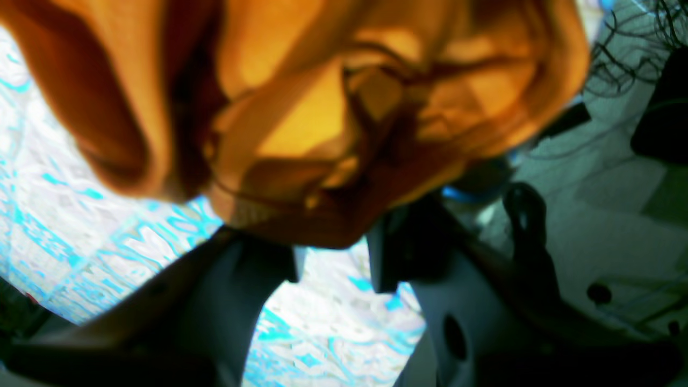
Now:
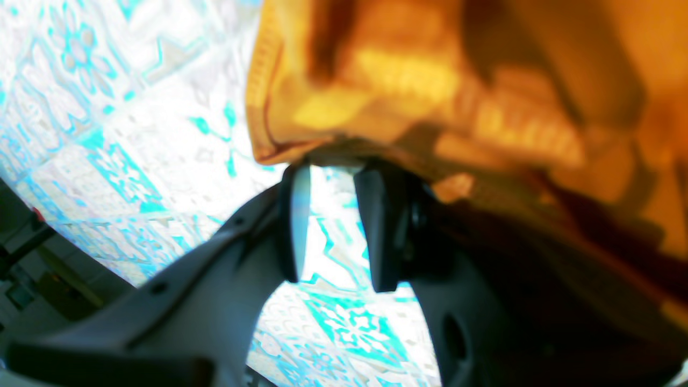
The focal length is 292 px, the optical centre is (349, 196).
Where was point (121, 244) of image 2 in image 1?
[83, 303]
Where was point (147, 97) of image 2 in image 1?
[11, 169]
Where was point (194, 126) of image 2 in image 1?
[45, 181]
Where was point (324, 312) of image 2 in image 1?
hidden
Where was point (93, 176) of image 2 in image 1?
[32, 247]
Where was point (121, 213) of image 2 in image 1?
[64, 273]
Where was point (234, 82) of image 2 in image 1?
[37, 141]
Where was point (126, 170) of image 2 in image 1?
[42, 233]
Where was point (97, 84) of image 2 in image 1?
out of view
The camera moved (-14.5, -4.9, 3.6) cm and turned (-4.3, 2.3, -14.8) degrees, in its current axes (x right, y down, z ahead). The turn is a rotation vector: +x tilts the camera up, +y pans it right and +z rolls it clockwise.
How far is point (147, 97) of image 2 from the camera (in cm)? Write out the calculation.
Match in image 1: (11, 169)
Lens distortion: too large to triangulate
Estimated depth ≈ 18.7 cm
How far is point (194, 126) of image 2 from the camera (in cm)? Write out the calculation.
Match in image 1: (45, 181)
Lens distortion: small
Corrected for the turn = (45, 181) rotated by (4.3, -2.3, 14.8) degrees = (32, 74)
Shift in x = 32 - 194 = -162 px
Pixels from centre = 32 - 349 = -317 px
Depth = (focal length × move right - pixels from centre × move ahead) / shift = (292 × (-14.5) - (-317) × 3.6) / (-162) = (-4234 - (-1141.2)) / (-162) = -3092.8 / (-162) = 19.1 cm
